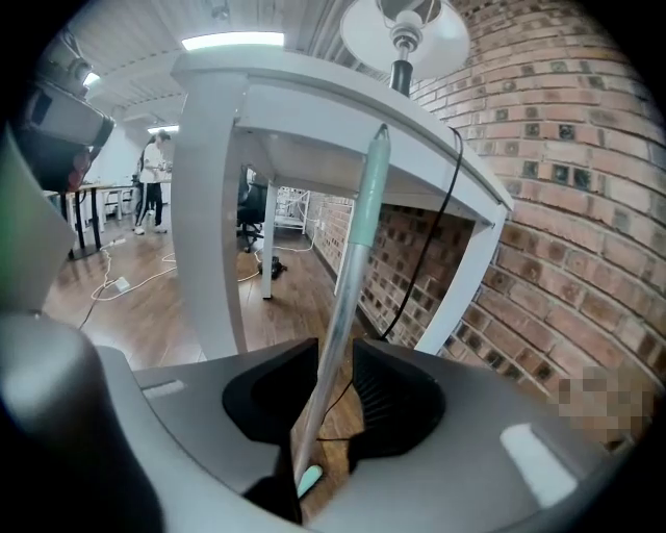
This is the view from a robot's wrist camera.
Please tell me the depth of pixel (312, 196) as seen from the camera.

2.453 m

Work out how far pixel (262, 301) is from the camera's viewpoint.

0.913 m

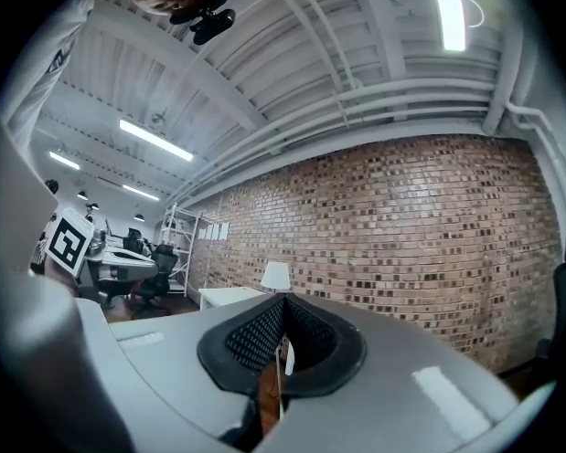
Please tell me the depth of pixel (194, 118) as seen from the camera.

1.585 m

Work out how far pixel (389, 129) is from the camera's viewpoint.

1.081 m

